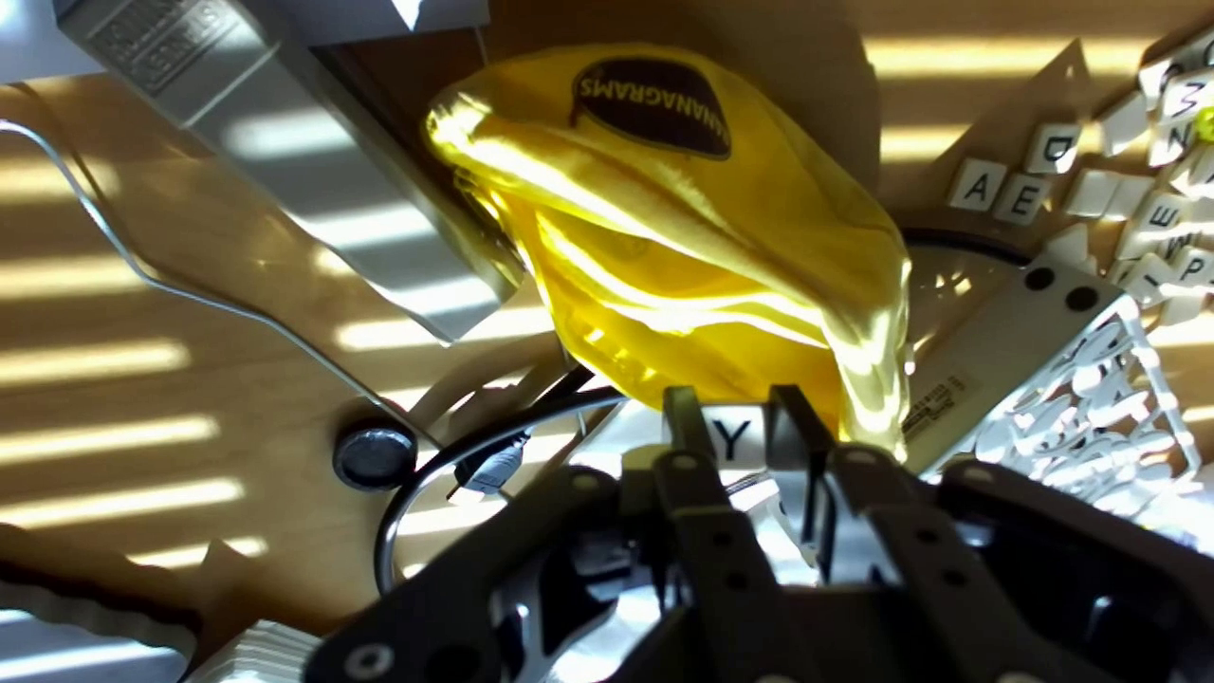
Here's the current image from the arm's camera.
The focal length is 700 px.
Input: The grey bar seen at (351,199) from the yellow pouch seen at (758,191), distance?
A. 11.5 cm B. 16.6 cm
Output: A
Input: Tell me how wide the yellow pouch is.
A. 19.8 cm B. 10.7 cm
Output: B
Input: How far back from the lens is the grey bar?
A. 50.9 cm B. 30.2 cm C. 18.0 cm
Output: C
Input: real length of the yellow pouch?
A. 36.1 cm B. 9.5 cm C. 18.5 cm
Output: C
